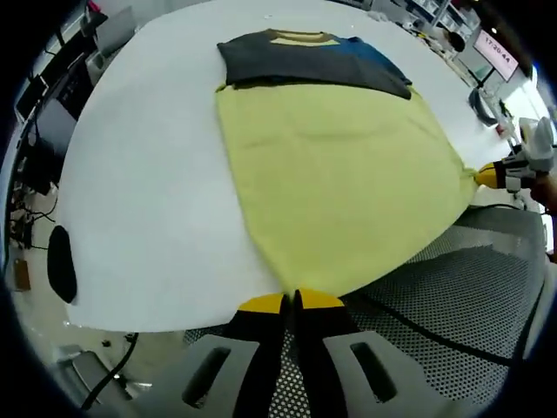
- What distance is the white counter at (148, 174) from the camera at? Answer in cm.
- Approximately 14.7 centimeters.
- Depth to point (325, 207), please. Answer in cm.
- Approximately 15.1 centimeters.
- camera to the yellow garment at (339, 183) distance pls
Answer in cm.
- Approximately 16.1 centimeters.
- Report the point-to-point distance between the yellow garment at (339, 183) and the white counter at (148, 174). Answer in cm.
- Approximately 18.7 centimeters.
